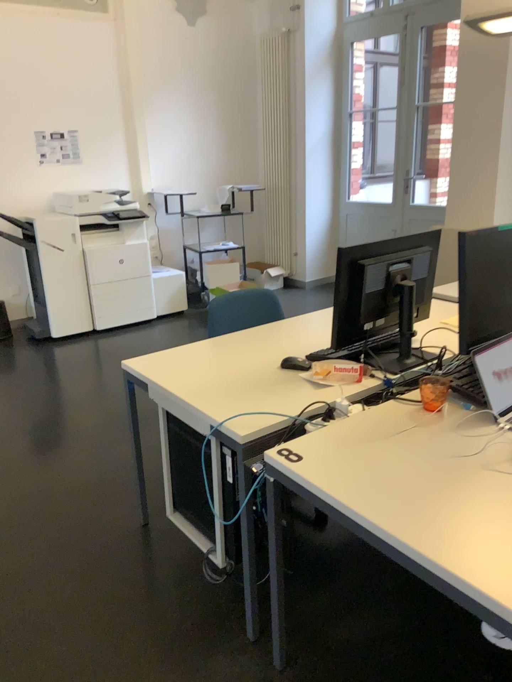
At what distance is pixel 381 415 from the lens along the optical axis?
166cm

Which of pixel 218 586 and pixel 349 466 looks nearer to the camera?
pixel 349 466

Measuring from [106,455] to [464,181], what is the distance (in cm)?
266

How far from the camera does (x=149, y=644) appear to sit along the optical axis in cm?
180

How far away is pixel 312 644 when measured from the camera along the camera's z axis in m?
1.78

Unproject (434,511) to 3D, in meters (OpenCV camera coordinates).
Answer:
(0.39, 0.38, 1.22)

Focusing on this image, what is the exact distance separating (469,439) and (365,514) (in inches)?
17.5

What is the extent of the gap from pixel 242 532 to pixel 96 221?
363 centimetres

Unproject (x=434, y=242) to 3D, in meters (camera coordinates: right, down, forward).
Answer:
(0.67, -0.34, 2.12)

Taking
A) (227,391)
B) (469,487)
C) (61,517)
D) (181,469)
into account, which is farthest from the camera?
(61,517)

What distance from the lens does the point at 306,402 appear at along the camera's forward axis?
5.81 ft

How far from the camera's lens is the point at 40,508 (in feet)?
8.20

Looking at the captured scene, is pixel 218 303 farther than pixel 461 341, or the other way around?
pixel 218 303

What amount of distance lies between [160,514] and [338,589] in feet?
2.51

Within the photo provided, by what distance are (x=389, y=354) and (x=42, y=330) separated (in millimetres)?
3471

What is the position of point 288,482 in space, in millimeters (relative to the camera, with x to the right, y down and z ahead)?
(83, 372, 1415)

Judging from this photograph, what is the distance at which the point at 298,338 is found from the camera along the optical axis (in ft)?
7.70

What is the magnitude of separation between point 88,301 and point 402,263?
3.45 meters

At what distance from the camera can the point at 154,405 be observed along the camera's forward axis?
198cm

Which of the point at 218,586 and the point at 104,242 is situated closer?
the point at 218,586

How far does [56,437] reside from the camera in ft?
10.3

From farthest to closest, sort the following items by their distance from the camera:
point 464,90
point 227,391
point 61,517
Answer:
point 464,90
point 61,517
point 227,391

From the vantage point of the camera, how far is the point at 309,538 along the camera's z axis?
2244mm
